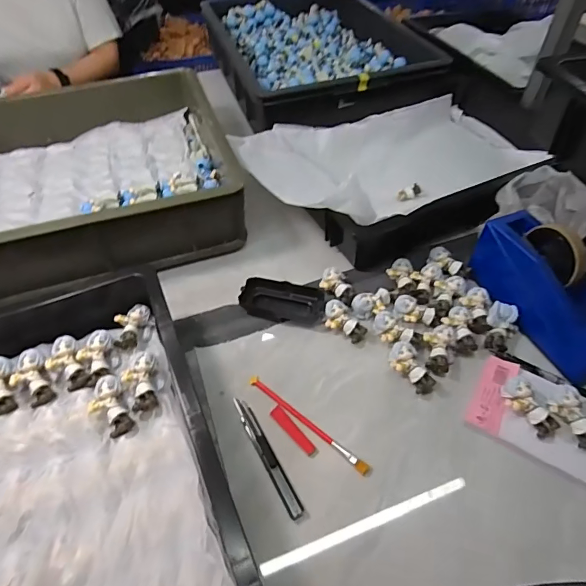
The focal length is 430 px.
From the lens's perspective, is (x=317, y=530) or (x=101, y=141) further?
(x=101, y=141)

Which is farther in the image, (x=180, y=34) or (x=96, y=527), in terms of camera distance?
(x=180, y=34)

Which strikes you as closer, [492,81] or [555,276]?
[555,276]

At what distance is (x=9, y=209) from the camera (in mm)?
695

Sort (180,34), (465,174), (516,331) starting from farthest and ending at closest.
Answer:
(180,34)
(465,174)
(516,331)

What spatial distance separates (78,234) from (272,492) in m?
0.394

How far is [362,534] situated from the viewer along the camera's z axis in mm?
409

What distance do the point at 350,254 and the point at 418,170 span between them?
258 millimetres

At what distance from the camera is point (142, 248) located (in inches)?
23.84

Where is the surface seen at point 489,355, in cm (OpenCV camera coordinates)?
(24.1, 7.6, 53.4)

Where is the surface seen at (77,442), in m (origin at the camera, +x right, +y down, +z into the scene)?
(-0.221, 0.153, 0.448)

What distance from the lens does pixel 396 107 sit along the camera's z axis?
81.6 centimetres

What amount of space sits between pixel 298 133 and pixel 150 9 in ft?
5.616

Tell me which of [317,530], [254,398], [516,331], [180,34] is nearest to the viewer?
[317,530]

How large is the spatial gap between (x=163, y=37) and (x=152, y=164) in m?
1.927

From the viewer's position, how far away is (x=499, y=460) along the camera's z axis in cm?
45.8

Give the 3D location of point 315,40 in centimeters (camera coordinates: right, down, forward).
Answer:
(5.4, -61.2, 101.4)

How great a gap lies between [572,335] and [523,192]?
0.245m

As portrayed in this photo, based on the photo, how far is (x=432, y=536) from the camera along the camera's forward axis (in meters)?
0.404

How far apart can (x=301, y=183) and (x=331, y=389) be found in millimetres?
293

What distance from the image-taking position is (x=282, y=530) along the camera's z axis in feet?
1.358

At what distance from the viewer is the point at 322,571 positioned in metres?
0.396

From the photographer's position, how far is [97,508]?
0.398 meters
